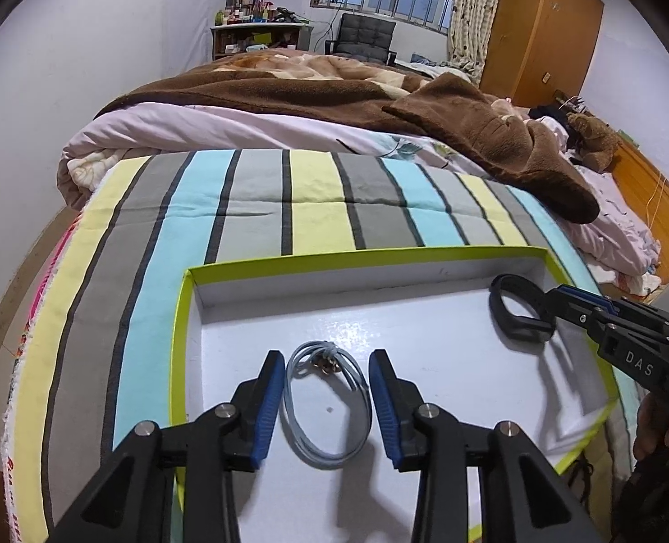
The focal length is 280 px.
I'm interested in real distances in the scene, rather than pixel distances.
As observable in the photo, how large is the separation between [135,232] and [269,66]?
79.3cm

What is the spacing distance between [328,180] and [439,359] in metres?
0.171

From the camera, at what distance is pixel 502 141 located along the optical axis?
1.502 ft

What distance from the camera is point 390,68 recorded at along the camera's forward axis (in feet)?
3.753

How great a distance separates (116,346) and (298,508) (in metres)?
0.130

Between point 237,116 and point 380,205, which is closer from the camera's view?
point 380,205

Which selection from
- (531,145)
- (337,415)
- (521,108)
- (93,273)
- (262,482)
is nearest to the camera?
(262,482)

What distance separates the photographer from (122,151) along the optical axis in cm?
35.4

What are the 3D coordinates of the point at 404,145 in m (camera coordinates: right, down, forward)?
(0.118, -0.213, 0.424)

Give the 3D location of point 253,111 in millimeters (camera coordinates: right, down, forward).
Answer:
(-149, -302, 442)

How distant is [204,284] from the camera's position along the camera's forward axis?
0.132 m

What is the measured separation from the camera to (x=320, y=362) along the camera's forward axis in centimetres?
13.4

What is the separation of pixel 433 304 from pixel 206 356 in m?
0.141

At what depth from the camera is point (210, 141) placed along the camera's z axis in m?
0.377

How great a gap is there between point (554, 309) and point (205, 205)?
27.6cm

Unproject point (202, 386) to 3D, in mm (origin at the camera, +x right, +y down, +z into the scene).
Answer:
(-66, 57, 118)

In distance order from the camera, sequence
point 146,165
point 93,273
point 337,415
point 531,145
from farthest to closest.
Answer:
point 531,145, point 146,165, point 93,273, point 337,415

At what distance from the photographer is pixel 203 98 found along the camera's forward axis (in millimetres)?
414

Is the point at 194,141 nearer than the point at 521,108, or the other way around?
the point at 194,141

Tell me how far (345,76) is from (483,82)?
5.540ft

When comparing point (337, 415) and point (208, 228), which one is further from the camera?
point (208, 228)

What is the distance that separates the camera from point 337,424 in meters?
0.117

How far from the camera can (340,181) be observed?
0.237 m
